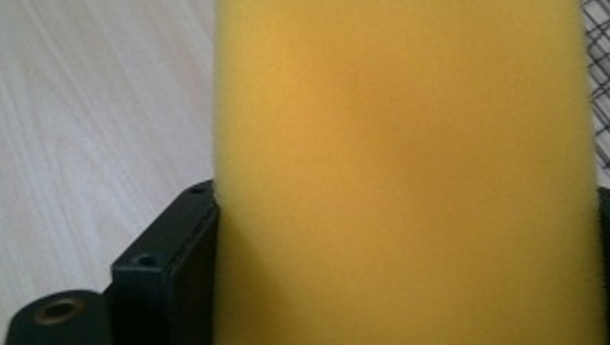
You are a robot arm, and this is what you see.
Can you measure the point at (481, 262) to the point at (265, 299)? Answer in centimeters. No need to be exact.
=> approx. 4 centimeters
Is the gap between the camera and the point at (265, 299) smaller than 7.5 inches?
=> yes
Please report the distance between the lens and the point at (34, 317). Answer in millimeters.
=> approx. 65 millimeters
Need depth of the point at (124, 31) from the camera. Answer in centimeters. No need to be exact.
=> approx. 23 centimeters
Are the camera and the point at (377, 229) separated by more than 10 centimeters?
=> no
